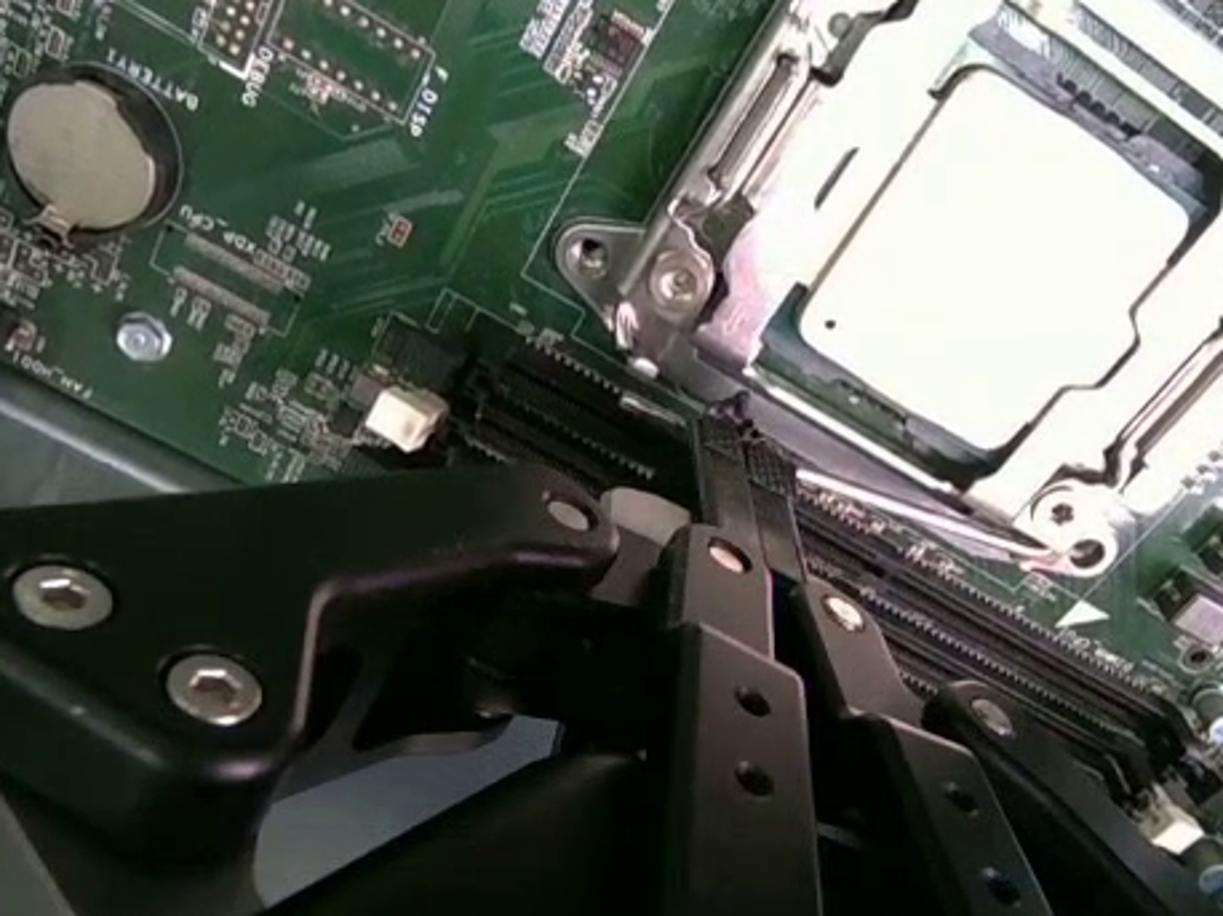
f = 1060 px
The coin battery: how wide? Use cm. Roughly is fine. 2 cm
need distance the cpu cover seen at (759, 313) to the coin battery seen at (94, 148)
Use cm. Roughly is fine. 9 cm
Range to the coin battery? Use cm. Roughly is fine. 14 cm
